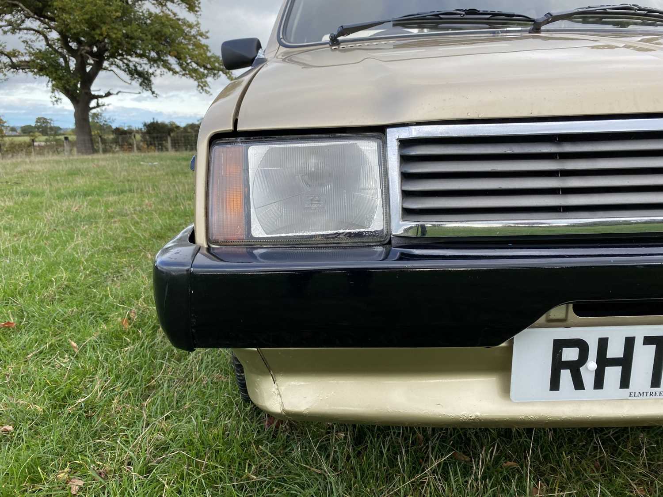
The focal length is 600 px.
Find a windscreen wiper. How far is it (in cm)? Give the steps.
Location: (433, 18)
Endpoints: (329, 34), (532, 18)
Size in pixels = √((532 - 329)² + (34 - 18)²) = 204 px
Physical size ≈ 50.0 cm
Depth = focal length · physical size / size in pixels = 600 · 50.0 / 204 = 147.1 cm
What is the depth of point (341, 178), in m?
1.078
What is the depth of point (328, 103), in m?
1.054
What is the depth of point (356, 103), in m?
1.048
